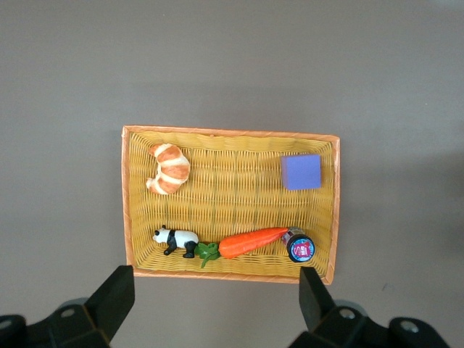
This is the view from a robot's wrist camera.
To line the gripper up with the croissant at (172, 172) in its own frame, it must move 40 mm up.
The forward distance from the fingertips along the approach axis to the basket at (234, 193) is 411 mm.
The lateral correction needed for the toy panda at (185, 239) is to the left.
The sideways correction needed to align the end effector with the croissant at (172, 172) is 104 mm left.
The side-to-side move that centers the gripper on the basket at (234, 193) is 10 mm right.
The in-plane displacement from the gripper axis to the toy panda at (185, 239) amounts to 86 mm left and 95 mm down.
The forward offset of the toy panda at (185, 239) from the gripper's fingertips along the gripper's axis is 382 mm.
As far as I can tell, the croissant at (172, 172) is 519 mm from the camera.
